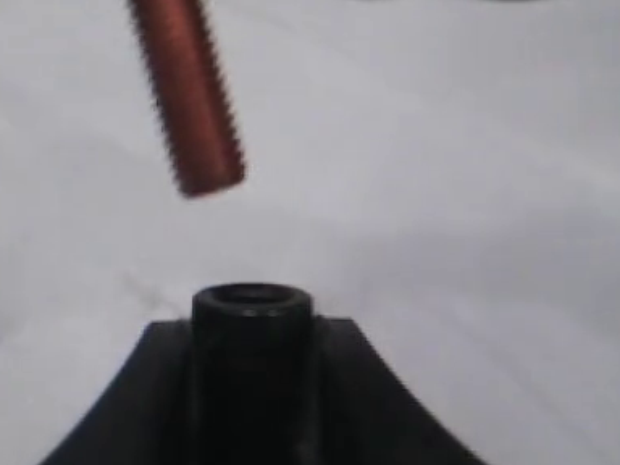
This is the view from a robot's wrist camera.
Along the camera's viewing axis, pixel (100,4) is 73.8 centimeters out.
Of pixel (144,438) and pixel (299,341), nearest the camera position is pixel (144,438).
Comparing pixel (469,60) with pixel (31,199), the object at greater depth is pixel (469,60).
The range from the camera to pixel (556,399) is 50.6 centimeters.
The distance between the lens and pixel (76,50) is 65.2 centimeters.
